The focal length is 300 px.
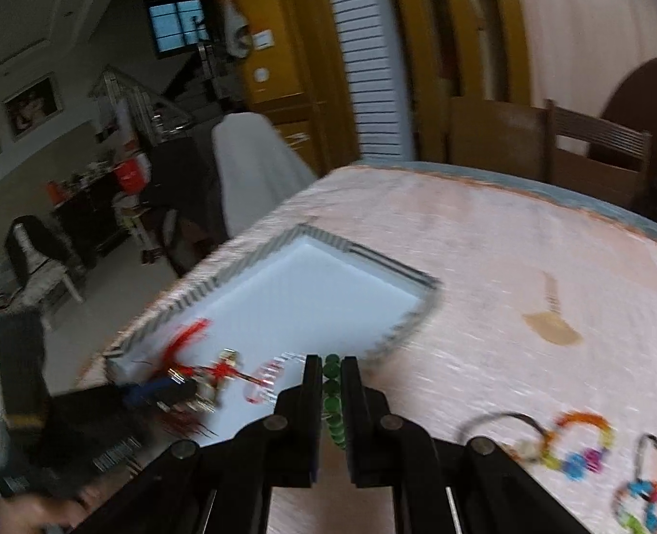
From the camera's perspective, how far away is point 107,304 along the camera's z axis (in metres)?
1.902

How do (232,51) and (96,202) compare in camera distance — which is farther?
(96,202)

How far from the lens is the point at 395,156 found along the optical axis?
114.8 cm

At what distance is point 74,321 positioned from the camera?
1836mm

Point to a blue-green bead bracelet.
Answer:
(642,514)

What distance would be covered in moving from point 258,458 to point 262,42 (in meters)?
1.381

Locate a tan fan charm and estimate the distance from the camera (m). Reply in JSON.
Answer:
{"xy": [552, 318], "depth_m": 0.250}

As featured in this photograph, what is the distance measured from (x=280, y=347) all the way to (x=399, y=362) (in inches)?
4.74

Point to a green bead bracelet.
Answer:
(335, 405)

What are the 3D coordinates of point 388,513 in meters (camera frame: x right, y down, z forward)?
(0.043, 0.171, 0.150)

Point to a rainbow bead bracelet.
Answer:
[579,446]

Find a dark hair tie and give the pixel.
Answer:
(499, 429)

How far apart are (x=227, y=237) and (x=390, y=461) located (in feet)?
3.280

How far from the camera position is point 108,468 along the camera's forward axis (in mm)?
100

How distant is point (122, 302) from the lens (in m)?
1.875

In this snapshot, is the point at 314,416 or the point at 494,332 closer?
the point at 314,416

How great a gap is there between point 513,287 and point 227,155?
35.12 inches

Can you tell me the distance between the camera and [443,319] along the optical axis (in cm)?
28.4

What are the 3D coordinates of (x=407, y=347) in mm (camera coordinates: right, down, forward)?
(75, 75, 267)

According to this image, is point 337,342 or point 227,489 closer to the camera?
point 227,489

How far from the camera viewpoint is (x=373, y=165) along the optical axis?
678 millimetres

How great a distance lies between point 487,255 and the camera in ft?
1.150
